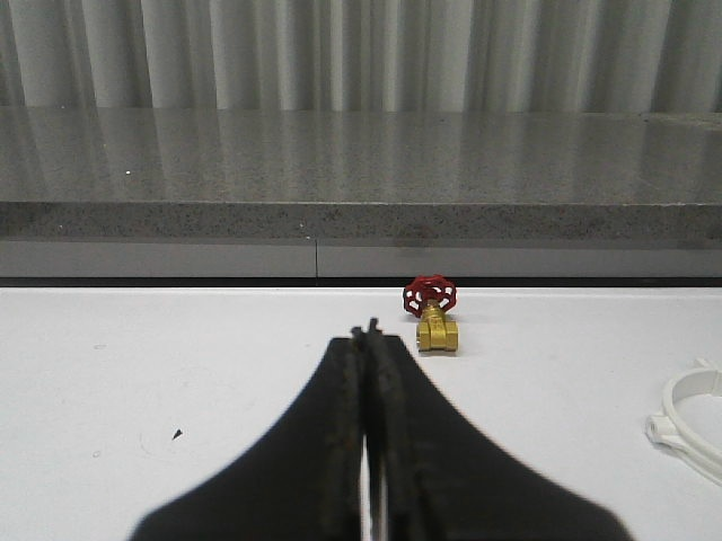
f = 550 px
the depth at the clamps at pixel (690, 418) (inches)?
15.9 inches

depth of point (646, 428)
In inches, please.
15.5 inches

Could you tell me how far apart the clamps at pixel (690, 418) and point (350, 103) really are (inches)?
33.2 inches

Estimate the true distance between point (578, 387) and point (660, 52). In inches, please.
34.6 inches

